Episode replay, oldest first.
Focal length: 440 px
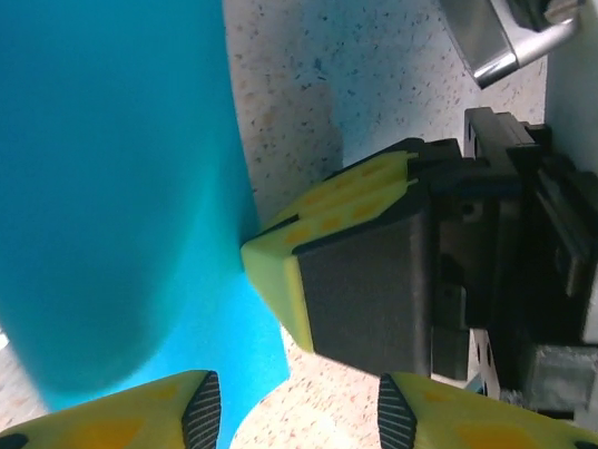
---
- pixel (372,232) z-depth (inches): 4.2
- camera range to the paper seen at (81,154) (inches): 4.2
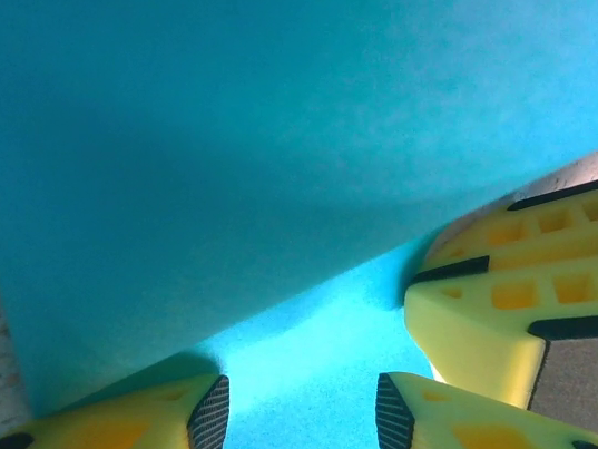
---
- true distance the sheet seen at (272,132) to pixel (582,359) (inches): 2.8
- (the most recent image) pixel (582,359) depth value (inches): 3.2
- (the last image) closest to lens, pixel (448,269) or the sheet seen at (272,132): sheet seen at (272,132)
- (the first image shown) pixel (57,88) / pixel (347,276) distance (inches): 3.3
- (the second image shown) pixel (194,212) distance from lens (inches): 2.7
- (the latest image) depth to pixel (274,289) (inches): 3.4
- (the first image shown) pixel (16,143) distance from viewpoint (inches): 3.8
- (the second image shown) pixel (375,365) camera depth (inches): 5.1
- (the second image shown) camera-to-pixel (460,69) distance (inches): 3.8
